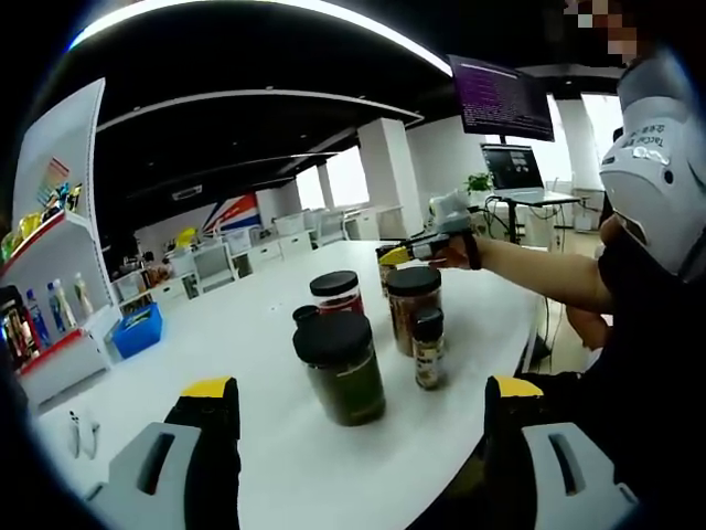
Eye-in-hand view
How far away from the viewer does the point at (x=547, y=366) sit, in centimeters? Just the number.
93.8

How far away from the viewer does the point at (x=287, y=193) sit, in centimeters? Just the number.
628.2

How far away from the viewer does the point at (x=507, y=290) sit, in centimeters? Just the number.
45.5

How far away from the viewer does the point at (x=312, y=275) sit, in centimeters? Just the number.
88.6

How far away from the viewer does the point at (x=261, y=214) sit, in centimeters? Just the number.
599.1

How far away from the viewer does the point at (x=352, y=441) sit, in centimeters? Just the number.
21.5

